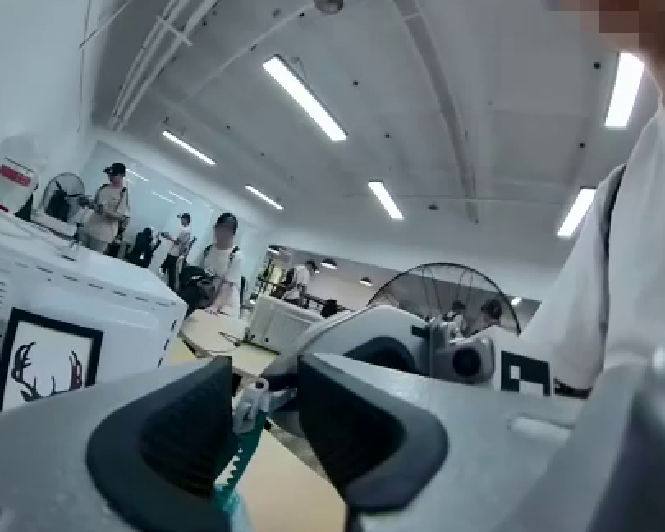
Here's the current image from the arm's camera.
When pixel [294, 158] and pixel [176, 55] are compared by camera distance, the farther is pixel [294, 158].
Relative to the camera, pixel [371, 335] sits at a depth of 0.15 meters.
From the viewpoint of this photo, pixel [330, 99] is 3.04 meters away.
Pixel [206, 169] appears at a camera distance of 4.63 meters.
